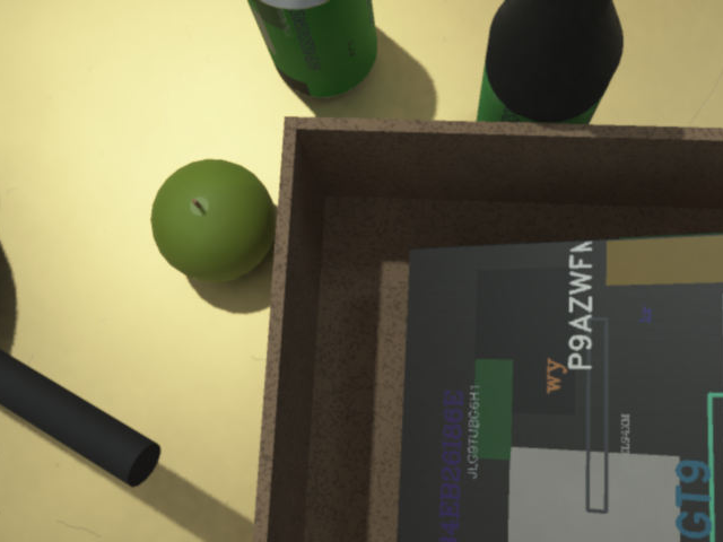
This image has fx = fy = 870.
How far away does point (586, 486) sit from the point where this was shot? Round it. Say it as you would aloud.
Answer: Sixteen inches
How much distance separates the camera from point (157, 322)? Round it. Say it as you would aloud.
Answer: Twenty inches
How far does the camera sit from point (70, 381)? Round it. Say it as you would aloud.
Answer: Twenty inches
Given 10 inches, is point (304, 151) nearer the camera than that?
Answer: No
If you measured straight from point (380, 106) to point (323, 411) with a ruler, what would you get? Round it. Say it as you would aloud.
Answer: Seven inches
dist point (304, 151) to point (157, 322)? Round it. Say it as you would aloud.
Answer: Six inches
